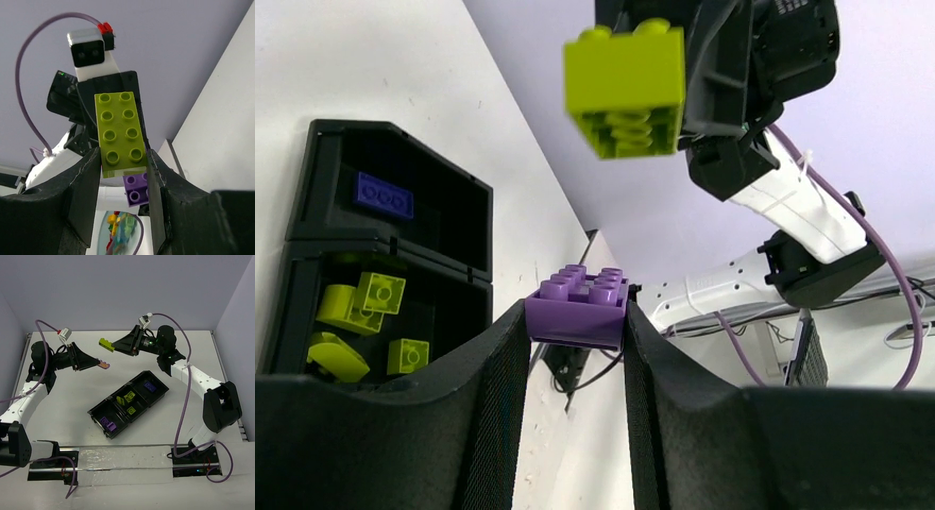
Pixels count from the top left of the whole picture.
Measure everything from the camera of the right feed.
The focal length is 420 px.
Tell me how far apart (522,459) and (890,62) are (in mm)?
784

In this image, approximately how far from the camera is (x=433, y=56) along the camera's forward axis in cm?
58.2

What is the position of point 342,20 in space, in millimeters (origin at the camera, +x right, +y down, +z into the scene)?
(-278, -263, 456)

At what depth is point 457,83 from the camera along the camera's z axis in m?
0.614

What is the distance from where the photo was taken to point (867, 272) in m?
0.459

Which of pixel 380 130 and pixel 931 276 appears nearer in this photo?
pixel 380 130

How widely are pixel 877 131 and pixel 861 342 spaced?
59.4cm

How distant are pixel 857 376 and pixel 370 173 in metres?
1.243

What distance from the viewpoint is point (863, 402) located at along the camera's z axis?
34 mm

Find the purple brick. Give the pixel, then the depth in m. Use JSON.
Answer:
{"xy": [579, 305], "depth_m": 0.136}

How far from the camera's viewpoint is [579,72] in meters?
0.107

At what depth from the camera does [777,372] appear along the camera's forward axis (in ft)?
3.304

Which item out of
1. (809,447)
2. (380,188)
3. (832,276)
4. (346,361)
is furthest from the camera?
(832,276)

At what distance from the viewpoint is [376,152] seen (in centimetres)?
40.0

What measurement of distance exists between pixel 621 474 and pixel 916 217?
722 mm

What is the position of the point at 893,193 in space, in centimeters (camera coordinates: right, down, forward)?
(54.4, -11.7, 74.5)

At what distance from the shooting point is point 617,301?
0.475 ft

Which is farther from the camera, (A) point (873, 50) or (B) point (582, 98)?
(A) point (873, 50)
